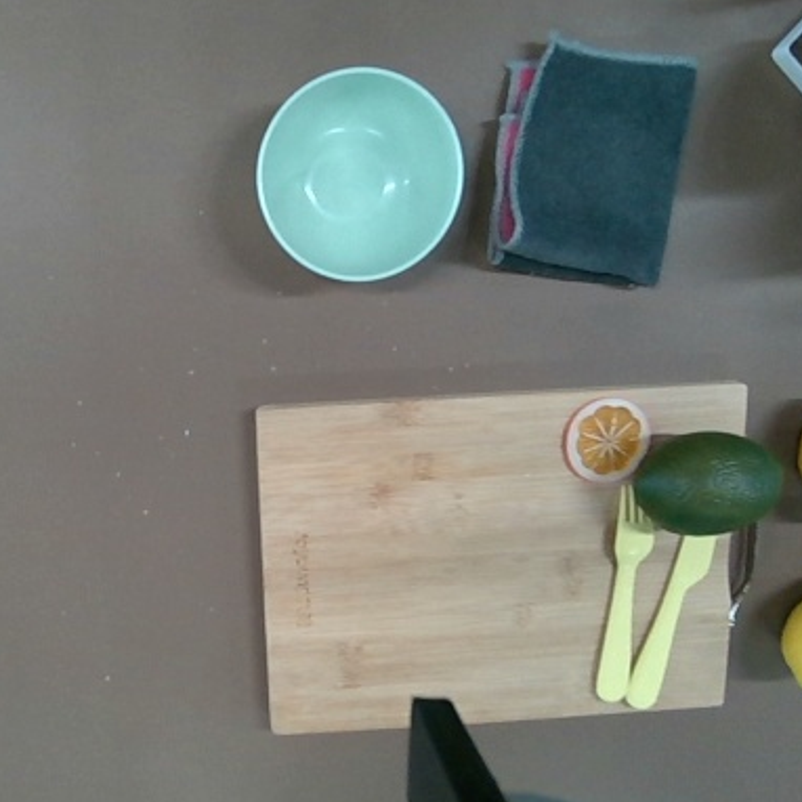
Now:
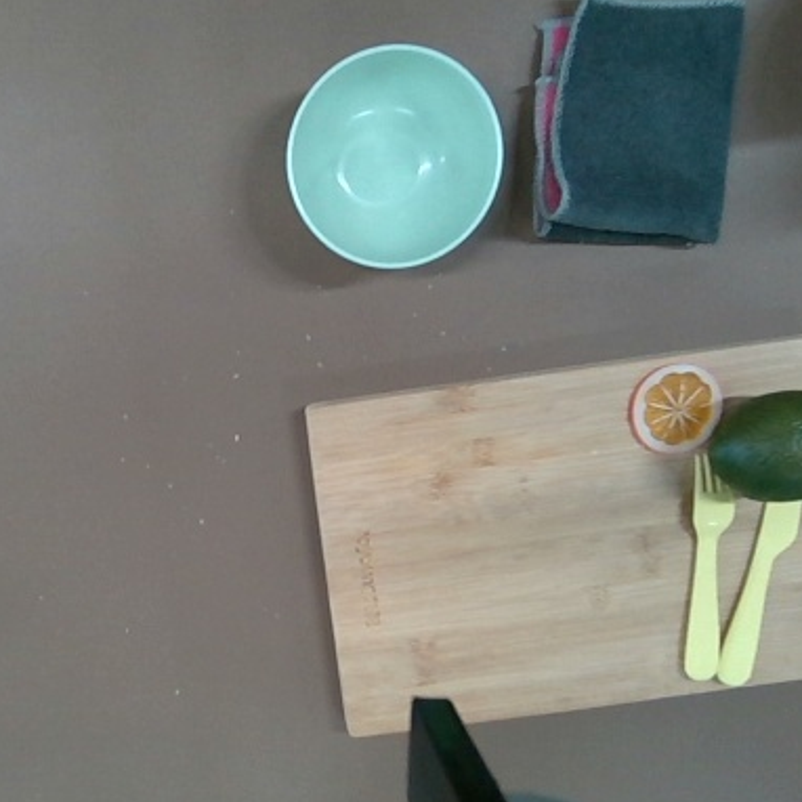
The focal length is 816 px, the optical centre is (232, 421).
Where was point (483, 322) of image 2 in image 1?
[433, 341]
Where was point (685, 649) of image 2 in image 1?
[598, 671]
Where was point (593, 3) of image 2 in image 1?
[559, 49]
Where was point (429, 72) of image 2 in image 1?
[400, 97]
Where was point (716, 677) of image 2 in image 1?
[625, 699]
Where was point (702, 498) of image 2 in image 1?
[624, 527]
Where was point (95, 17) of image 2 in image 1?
[84, 10]
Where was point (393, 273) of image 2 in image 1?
[351, 286]
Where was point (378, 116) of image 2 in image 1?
[349, 134]
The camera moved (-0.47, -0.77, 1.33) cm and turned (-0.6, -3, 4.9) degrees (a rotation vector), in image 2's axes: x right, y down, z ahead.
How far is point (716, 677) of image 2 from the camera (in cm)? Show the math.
Same point in image 1: (625, 699)
Lens distortion: small
Without the rotation = (625, 699) rotated by (0.6, 3, -4.9) degrees = (700, 660)
Parallax in y = 660 - 677 = -17 px
Pixels from centre = 660 - 421 = 239 px
Depth = (focal length × move down - pixels from centre × move ahead) / parallax = (816 × (-0.77) - 239 × 1.33) / (-17) = (-628.32 - 317.87) / (-17) = -946.19 / (-17) = 55.7 cm
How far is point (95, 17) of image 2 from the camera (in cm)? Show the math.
Same point in image 1: (84, 10)
Lens distortion: small
Without the rotation = (84, 10) rotated by (0.6, 3, -4.9) degrees = (92, 15)
Parallax in x = 92 - 95 = -3 px, too small to triangulate
Estimated depth ≈ 48.9 cm
